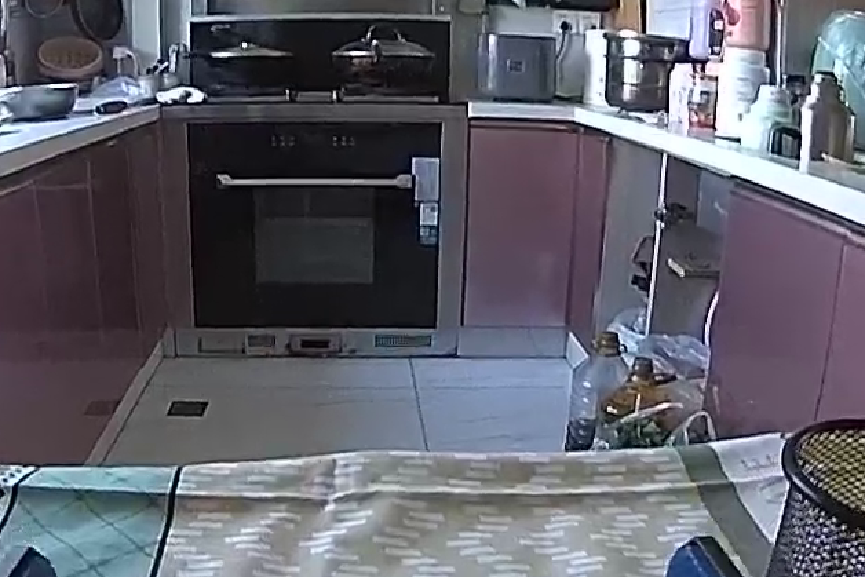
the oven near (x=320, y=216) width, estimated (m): 0.827
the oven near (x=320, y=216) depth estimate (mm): 2522
